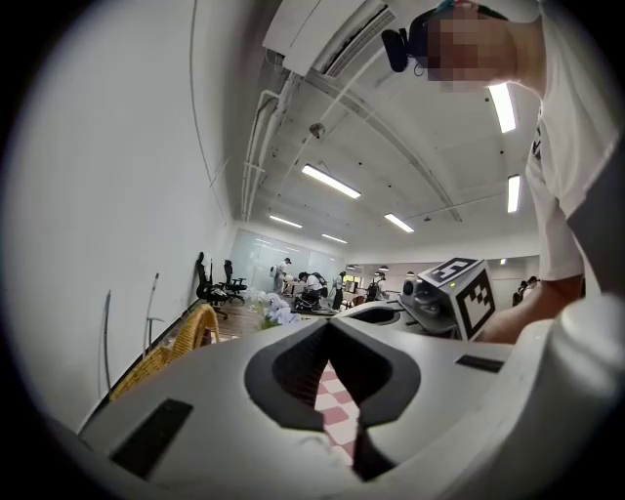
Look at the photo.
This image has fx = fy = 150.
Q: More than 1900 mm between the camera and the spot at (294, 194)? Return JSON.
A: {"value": true}
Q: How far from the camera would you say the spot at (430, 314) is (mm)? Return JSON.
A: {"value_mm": 122}
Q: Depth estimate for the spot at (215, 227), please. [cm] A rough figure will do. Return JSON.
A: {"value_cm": 270}
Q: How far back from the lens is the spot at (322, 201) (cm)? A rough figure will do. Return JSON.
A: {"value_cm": 460}
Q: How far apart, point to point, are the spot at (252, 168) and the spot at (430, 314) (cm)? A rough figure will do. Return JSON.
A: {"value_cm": 287}
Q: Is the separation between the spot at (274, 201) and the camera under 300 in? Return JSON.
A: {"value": true}
